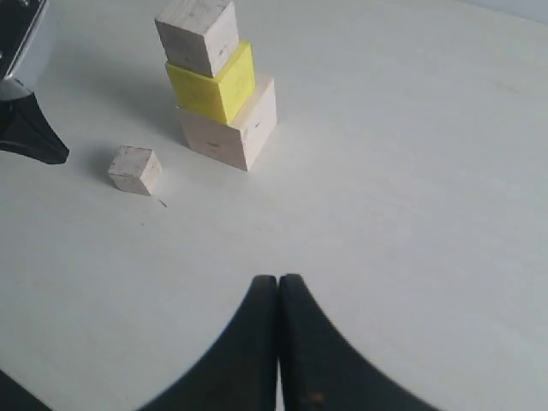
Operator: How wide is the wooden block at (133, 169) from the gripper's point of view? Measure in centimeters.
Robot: 5.1cm.
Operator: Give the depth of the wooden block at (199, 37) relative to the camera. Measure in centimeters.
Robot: 34.4cm.
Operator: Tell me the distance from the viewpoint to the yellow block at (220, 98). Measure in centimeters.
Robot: 39.8cm.
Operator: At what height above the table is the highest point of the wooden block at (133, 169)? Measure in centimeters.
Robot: 4.1cm.
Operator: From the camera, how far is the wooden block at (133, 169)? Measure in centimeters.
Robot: 46.3cm.
